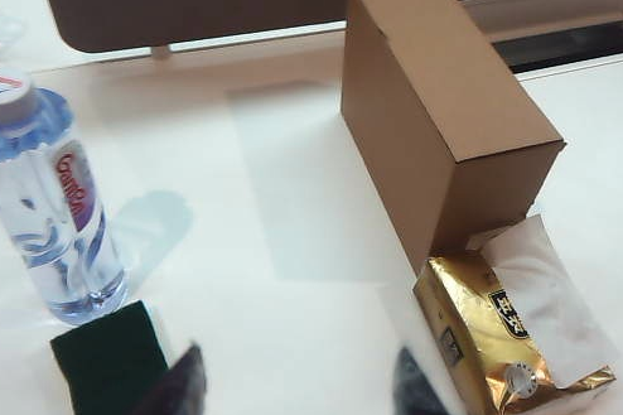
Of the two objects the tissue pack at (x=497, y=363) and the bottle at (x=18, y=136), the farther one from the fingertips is the tissue pack.
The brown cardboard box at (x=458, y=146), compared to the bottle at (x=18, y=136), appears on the right side in the image.
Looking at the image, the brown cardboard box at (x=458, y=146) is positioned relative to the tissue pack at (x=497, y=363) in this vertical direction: up.
